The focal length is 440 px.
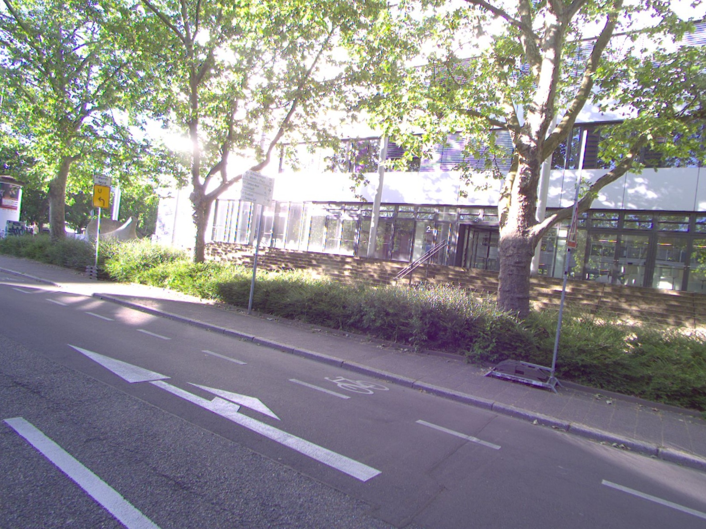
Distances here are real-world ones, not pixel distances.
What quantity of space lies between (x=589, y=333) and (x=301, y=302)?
6.51 meters

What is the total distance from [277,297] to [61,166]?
14557 mm

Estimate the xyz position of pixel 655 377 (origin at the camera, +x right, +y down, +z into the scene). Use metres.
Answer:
(4.89, 1.76, 6.72)

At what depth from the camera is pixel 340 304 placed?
10.5m

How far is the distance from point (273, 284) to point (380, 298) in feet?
11.8

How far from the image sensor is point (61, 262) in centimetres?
1809

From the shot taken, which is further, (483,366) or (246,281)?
(246,281)

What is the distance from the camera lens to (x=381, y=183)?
20.5 m

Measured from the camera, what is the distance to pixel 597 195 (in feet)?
27.8

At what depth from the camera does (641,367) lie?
704 cm

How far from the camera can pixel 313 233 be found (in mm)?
28438

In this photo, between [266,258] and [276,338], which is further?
[266,258]

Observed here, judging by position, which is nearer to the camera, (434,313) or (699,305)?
(434,313)

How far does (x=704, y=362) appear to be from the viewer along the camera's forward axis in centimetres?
695

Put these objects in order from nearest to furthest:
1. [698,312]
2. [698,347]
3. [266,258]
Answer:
[698,347], [698,312], [266,258]

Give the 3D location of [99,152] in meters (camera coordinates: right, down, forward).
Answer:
(-11.75, -4.99, 21.19)

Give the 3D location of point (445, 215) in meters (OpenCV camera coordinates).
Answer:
(5.83, -2.95, 27.26)

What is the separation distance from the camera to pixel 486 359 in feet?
26.3

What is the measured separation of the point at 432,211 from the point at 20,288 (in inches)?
864

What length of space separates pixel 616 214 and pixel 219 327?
68.9ft

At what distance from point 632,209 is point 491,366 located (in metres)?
14.1

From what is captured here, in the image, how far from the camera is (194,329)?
937 centimetres

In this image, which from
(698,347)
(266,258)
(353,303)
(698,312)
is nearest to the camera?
(698,347)
